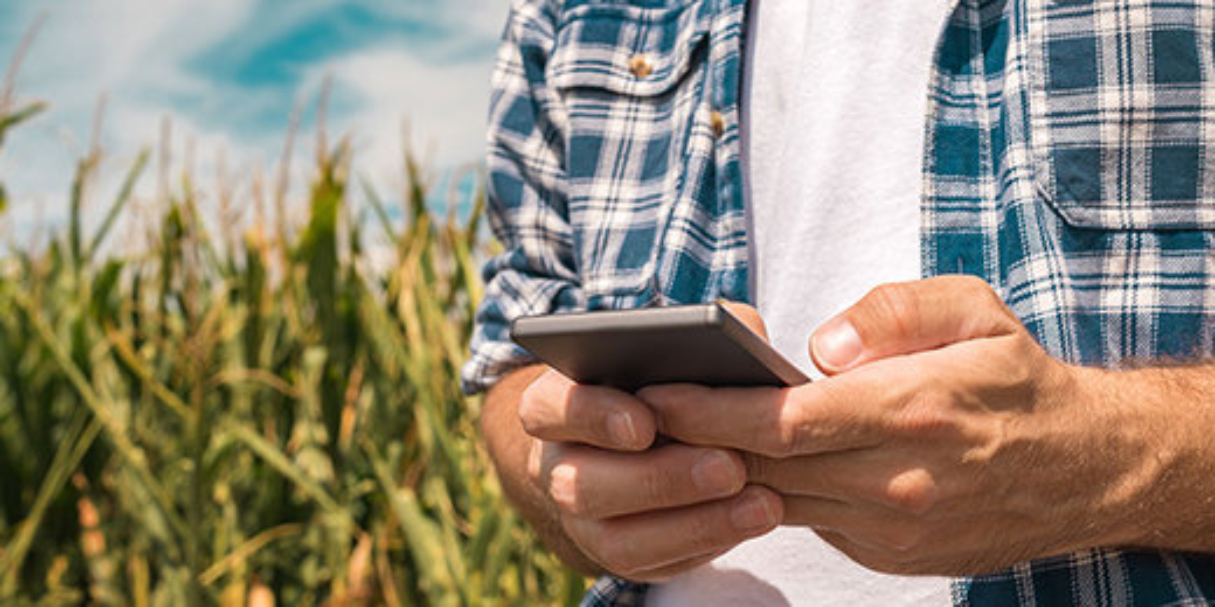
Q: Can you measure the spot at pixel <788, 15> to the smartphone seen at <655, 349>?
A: About 328 mm.
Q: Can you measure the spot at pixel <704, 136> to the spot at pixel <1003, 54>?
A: About 161 mm.
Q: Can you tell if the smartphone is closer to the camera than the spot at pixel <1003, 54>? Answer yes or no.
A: Yes
